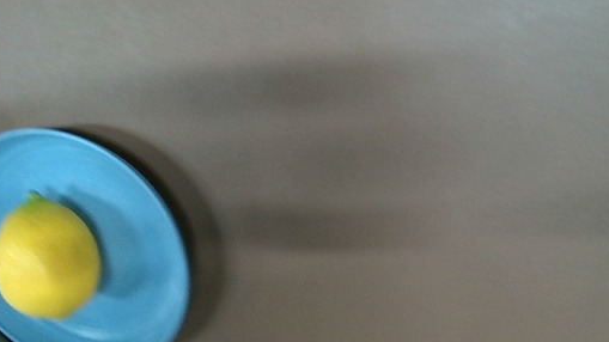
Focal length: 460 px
Measured across, the lemon at (46, 257) comes to 8 centimeters.
The lemon at (46, 257) appears at a camera distance of 31 centimeters.
